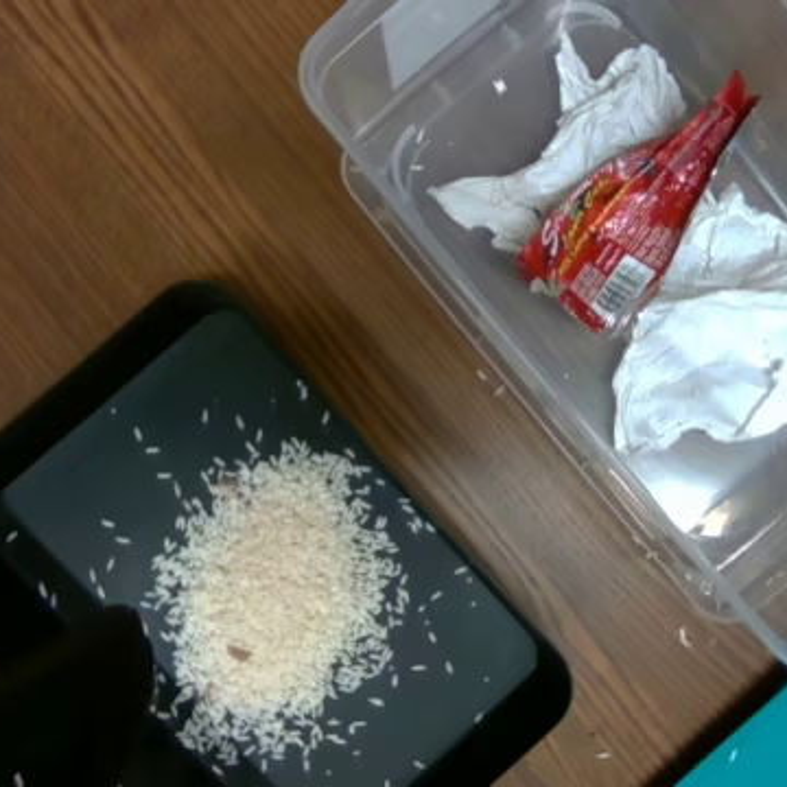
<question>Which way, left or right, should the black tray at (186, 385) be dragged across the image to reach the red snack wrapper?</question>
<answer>right</answer>
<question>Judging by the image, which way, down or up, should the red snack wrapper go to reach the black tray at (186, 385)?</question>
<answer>down</answer>
